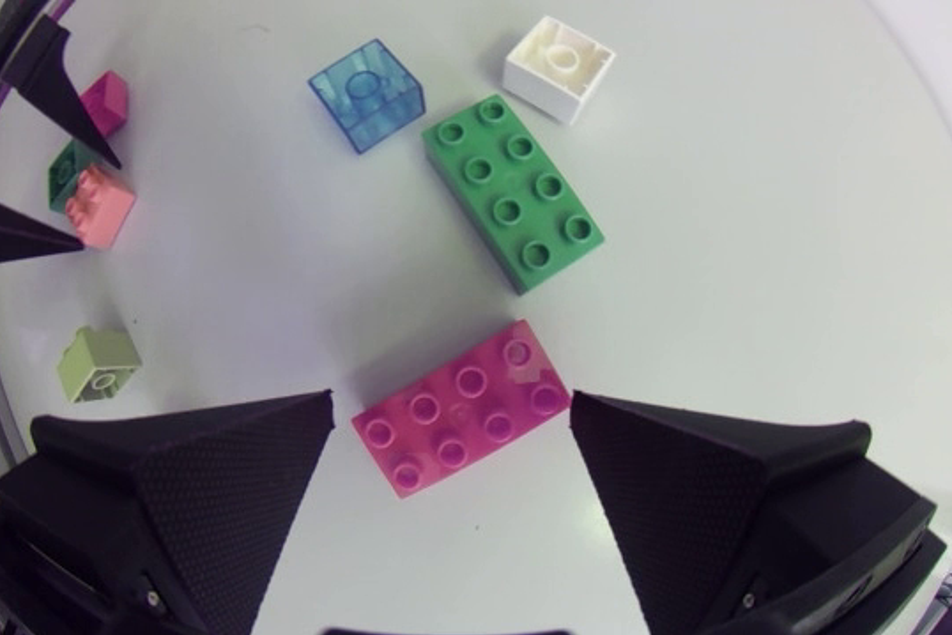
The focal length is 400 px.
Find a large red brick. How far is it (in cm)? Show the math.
Position in the image: (459, 430)
Edge pixels: (437, 370), (487, 454)
Span in pixels = sqrt((487 - 437)^2 + (454 - 370)^2) = 98 px
Actual span: about 3.0 cm
Depth = focal length * actual span / span in pixels = 400 * 3.0 / 98 = 12.2 cm
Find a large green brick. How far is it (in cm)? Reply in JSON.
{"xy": [514, 191], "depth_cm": 12.4}
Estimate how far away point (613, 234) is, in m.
0.14
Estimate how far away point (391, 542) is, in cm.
13.3
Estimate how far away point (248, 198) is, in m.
0.14
